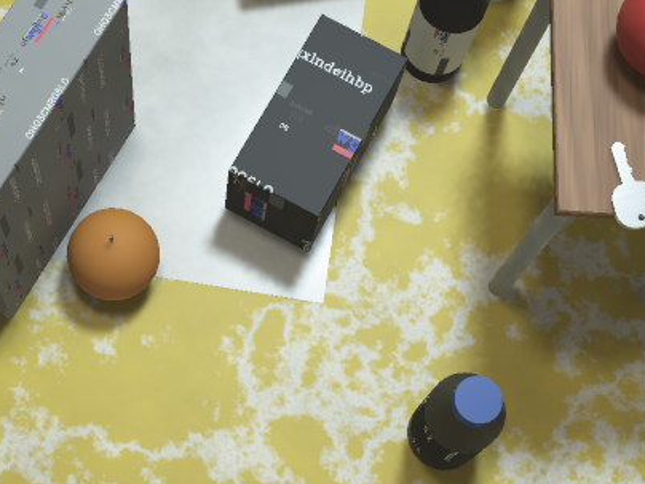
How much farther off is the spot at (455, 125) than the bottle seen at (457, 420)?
~176 millimetres
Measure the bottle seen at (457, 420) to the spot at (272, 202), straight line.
~199 millimetres
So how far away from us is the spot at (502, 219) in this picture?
~1019 millimetres
